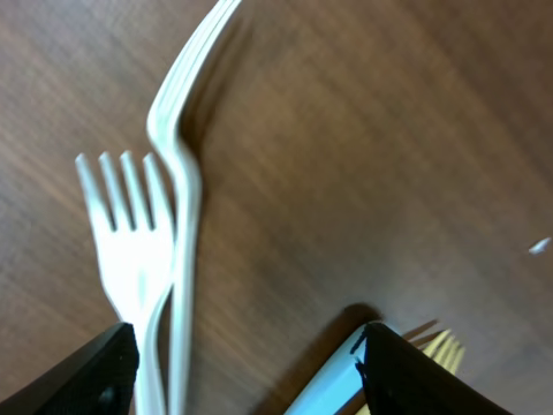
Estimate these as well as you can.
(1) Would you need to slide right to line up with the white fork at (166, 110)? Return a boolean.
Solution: false
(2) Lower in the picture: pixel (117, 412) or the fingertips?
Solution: pixel (117, 412)
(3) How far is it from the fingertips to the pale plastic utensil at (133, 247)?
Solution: 5.8 cm
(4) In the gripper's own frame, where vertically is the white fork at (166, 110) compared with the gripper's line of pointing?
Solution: up: 4.8 cm
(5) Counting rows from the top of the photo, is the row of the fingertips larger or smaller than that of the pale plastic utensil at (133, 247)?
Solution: larger
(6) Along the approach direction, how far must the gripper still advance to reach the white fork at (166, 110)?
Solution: 5.1 cm
